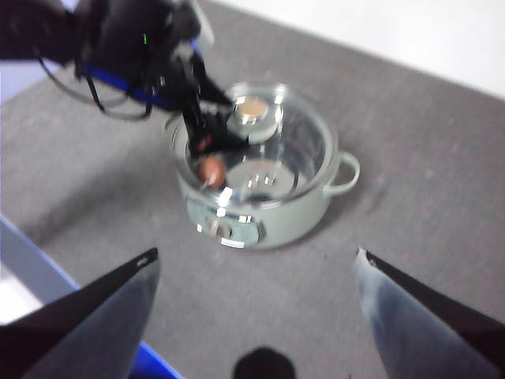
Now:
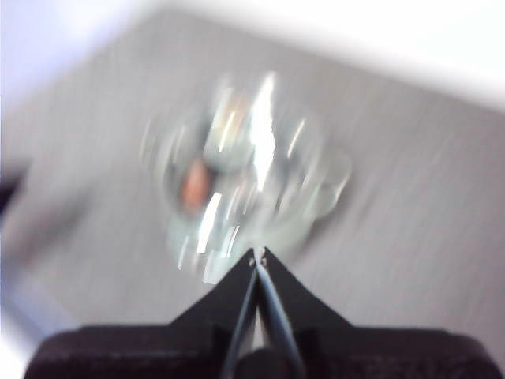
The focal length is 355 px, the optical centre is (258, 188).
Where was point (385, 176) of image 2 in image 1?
[400, 166]
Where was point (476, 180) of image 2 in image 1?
[490, 174]
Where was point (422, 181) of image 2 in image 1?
[437, 173]
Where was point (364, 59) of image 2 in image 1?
[385, 50]
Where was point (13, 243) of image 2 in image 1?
[33, 212]
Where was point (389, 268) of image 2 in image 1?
[399, 255]
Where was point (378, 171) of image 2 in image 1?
[393, 161]
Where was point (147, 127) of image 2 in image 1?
hidden
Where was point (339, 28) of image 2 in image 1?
[361, 17]
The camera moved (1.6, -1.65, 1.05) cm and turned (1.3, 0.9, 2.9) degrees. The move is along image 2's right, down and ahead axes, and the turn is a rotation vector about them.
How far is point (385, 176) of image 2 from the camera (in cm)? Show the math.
Match in image 1: (400, 166)
Lens distortion: small
With the camera's turn undone = (400, 166) rotated by (-1.3, -0.9, -2.9) degrees = (392, 167)
Parallax in y = 167 - 176 = -9 px, too small to triangulate
Estimated depth: about 63.9 cm
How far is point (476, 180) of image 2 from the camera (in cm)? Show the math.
Match in image 1: (490, 174)
Lens distortion: small
With the camera's turn undone = (490, 174) rotated by (-1.3, -0.9, -2.9) degrees = (481, 171)
Parallax in y = 171 - 180 = -9 px, too small to triangulate
Estimated depth: about 62.2 cm
